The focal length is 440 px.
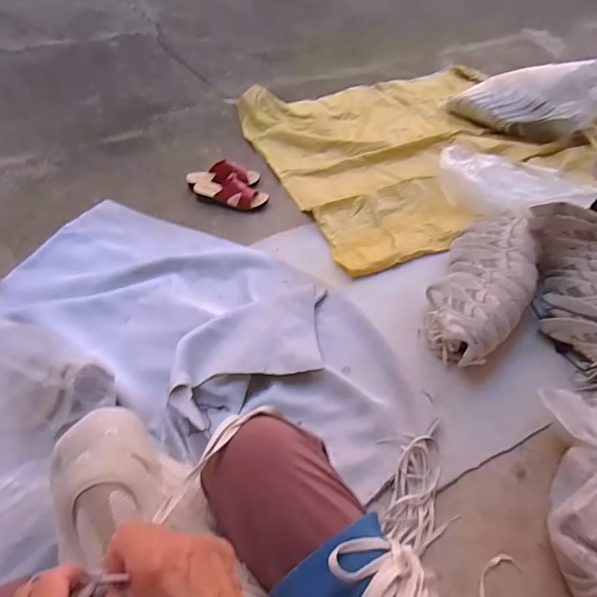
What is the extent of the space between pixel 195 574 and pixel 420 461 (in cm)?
62.8

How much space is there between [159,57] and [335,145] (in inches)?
58.96

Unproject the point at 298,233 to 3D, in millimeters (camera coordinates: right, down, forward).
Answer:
(1, -189, 1285)

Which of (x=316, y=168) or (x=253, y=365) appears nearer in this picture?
(x=253, y=365)

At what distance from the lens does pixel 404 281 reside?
1.143 meters

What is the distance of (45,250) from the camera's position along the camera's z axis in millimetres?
1150

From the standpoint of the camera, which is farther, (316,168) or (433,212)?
(316,168)

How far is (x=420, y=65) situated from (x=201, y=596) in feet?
9.208

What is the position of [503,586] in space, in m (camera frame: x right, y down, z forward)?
(0.341, 0.480, 0.738)

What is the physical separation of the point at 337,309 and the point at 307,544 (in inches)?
29.95

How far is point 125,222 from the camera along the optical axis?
1.260 meters

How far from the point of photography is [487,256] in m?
1.119

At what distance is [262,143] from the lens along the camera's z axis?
5.369ft

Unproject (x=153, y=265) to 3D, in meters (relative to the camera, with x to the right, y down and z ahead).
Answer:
(-0.378, -0.085, 1.150)

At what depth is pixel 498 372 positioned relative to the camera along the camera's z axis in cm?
100.7

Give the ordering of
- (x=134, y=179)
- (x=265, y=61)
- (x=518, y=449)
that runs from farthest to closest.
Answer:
(x=265, y=61) > (x=134, y=179) > (x=518, y=449)

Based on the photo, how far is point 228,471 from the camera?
389 millimetres

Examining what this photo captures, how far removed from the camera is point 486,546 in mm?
776

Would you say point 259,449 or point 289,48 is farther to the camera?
point 289,48

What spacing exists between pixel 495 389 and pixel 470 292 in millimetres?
228

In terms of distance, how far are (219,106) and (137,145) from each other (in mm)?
412

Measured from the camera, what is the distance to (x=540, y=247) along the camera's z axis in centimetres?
115.3

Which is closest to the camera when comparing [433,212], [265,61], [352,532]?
[352,532]
